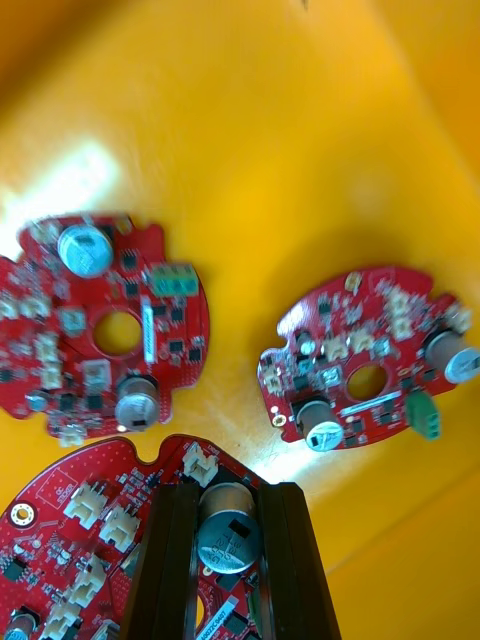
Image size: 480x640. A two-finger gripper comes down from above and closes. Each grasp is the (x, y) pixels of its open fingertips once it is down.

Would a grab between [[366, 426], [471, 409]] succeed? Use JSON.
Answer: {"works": true}

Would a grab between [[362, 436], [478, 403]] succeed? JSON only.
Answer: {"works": true}

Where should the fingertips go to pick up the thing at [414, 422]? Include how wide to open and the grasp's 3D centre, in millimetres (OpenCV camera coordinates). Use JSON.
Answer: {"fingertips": [[389, 417], [452, 406]], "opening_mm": 31, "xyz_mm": [87, 46, 179]}

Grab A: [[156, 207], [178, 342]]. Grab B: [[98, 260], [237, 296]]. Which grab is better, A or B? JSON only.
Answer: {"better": "A", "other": "blocked"}

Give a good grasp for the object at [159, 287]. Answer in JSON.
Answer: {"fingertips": [[170, 236], [173, 315]]}

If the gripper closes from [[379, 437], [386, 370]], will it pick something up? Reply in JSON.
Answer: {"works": false, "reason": "misses"}

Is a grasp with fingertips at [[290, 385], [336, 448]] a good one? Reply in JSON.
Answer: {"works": true}

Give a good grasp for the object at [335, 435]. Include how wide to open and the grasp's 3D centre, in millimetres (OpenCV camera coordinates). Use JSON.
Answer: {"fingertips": [[275, 435], [355, 399]], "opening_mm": 38, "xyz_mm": [37, 47, 171]}

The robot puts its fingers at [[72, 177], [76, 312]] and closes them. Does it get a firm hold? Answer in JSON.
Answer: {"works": true}

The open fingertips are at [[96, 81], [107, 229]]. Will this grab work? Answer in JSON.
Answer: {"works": false, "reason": "finger_hits_object"}

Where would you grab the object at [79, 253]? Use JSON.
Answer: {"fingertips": [[34, 218], [136, 275]]}

